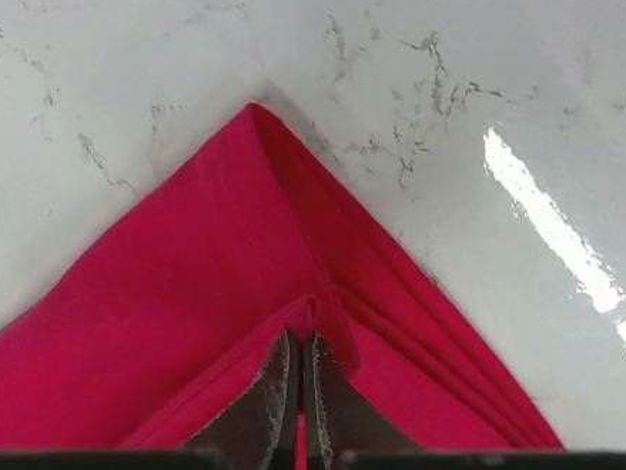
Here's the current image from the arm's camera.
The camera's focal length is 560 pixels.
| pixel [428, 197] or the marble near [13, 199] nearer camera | pixel [428, 197] |
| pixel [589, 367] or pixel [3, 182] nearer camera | pixel [589, 367] |
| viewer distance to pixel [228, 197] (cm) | 18.6 |
